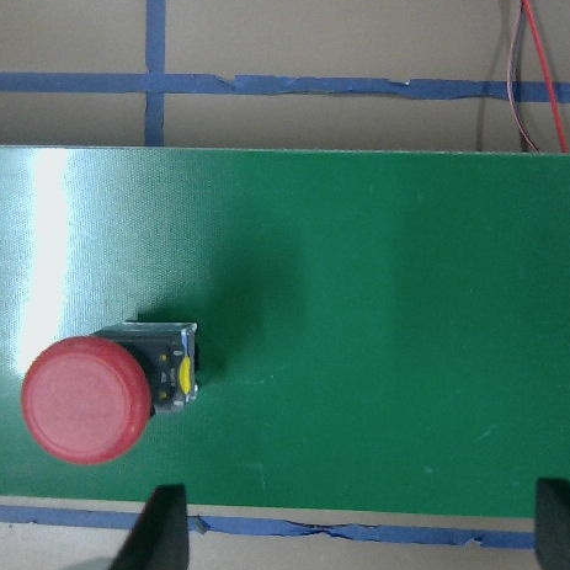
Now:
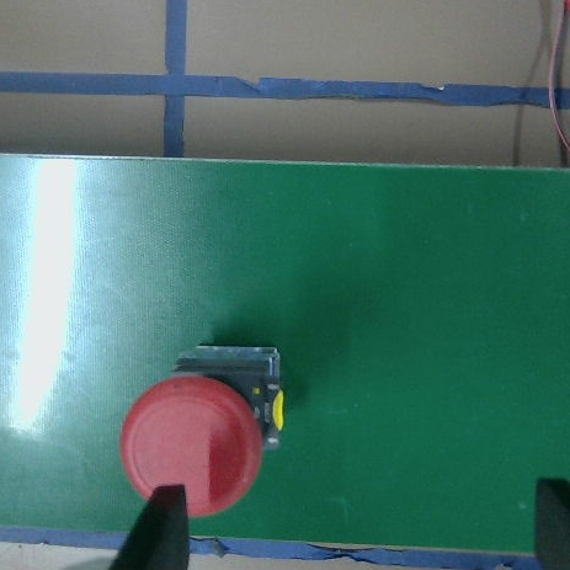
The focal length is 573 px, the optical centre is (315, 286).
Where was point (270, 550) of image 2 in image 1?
[250, 529]
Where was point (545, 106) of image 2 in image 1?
[505, 98]
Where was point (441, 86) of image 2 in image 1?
[406, 81]
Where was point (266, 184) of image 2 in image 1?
[234, 171]
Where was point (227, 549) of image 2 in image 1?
[208, 526]
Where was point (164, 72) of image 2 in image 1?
[145, 70]
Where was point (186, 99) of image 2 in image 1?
[165, 96]
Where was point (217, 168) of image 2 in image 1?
[188, 156]
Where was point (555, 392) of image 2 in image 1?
[509, 364]
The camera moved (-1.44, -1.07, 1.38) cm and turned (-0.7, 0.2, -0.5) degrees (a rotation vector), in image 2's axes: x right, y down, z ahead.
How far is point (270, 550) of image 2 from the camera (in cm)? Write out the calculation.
Same point in image 1: (250, 529)
Lens distortion: small
Without the rotation = (250, 529) rotated by (0.7, -0.2, 0.5) degrees = (246, 520)
Disparity in y = 520 - 550 = -30 px
Pixels from centre = 520 - 286 = 234 px
Depth = (focal length · move down - pixels from centre · move ahead) / disparity = (573 · (-1.07) - 234 · 1.38) / (-30) = (-613.11 - 322.92) / (-30) = -936.03 / (-30) = 31.2 cm
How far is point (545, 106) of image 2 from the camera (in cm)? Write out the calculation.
Same point in image 1: (505, 98)
Lens distortion: small
Without the rotation = (505, 98) rotated by (0.7, -0.2, 0.5) degrees = (505, 92)
Disparity in x = 505 - 545 = -40 px
Pixels from centre = 505 - 315 = 190 px
Depth = (focal length · move right - pixels from centre · move ahead) / disparity = (573 · (-1.44) - 190 · 1.38) / (-40) = (-825.12 - 262.2) / (-40) = -1087.32 / (-40) = 27.2 cm
